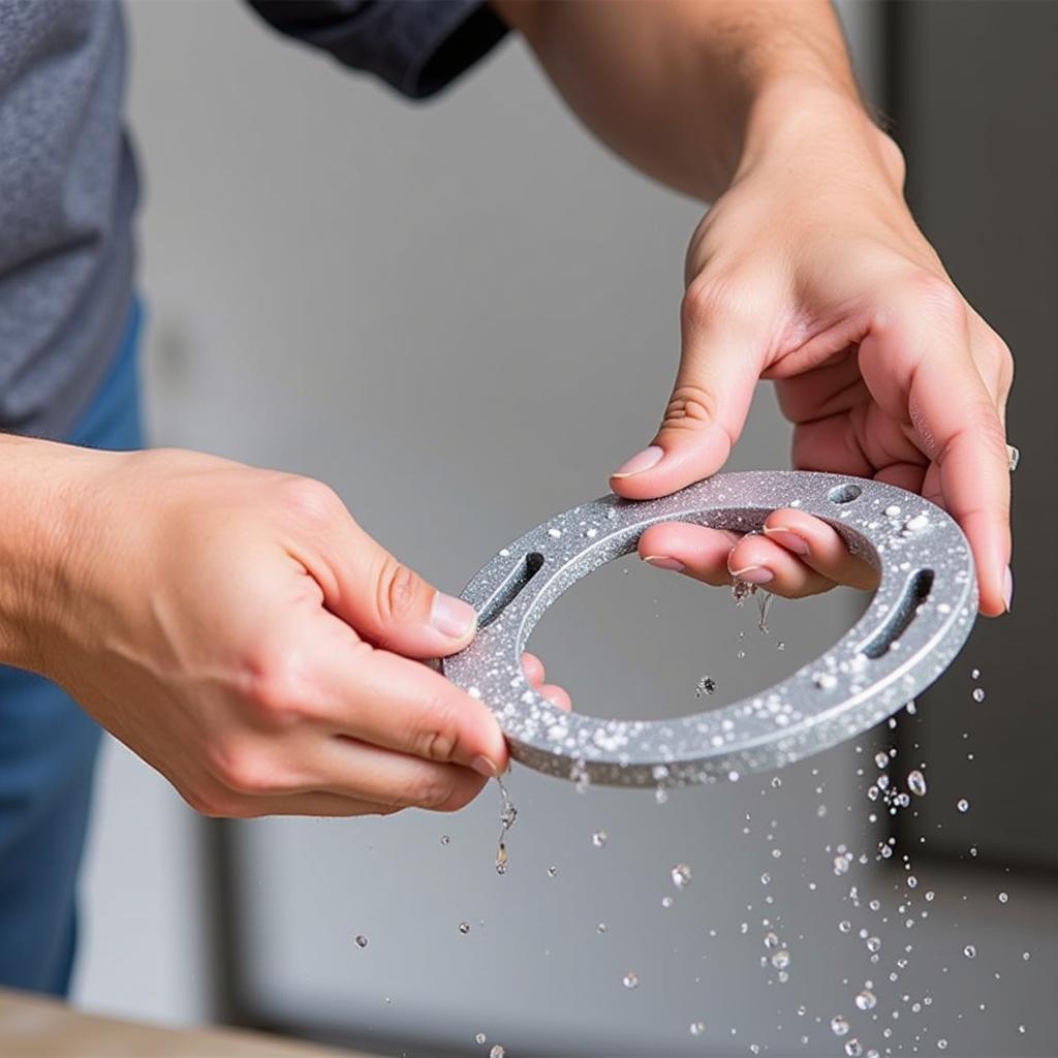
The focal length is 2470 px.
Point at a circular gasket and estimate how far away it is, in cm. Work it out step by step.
Position in the image: (759, 720)
Opposite edges: (450, 678), (975, 585)
Span in the image = √((975 − 450)² + (678 − 585)²) = 533 px
Actual span ≈ 17.5 cm
Distance from the camera = focal length × actual span / span in the image = 2470 × 17.5 / 533 = 81.1 cm
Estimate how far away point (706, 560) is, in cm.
91.5
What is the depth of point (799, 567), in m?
0.904
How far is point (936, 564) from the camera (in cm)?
82.9
